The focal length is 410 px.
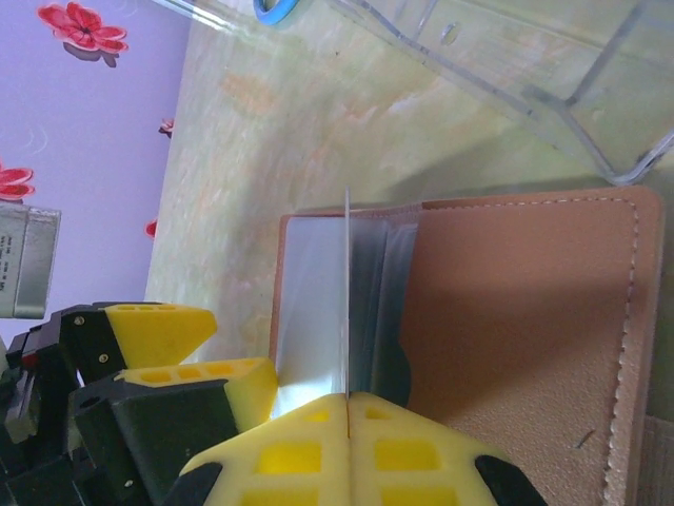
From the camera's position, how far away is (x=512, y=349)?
0.09 m

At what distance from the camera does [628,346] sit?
76 millimetres

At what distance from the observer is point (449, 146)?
0.13 m

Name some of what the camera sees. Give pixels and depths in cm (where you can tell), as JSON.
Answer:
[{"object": "clear plastic stand", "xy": [526, 74]}, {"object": "thin credit card", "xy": [345, 295]}, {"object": "holder", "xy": [526, 317], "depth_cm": 9.2}]

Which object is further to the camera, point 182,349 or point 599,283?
point 182,349

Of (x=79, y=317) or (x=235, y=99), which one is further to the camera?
(x=235, y=99)

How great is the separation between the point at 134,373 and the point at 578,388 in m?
0.14

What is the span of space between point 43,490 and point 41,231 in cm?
8.9

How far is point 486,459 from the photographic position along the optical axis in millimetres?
63

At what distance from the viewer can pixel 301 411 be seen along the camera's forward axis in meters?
0.08

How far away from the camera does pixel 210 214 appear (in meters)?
0.35

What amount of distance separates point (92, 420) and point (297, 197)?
0.13m

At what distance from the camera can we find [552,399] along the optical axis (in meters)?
0.09

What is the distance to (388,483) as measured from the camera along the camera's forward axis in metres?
0.06

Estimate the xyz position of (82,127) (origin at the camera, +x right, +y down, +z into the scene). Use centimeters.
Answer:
(-39.4, -19.4, 62.1)

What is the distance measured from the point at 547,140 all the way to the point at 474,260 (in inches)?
1.36

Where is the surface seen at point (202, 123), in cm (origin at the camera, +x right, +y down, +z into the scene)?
(-15.1, -14.2, 44.9)
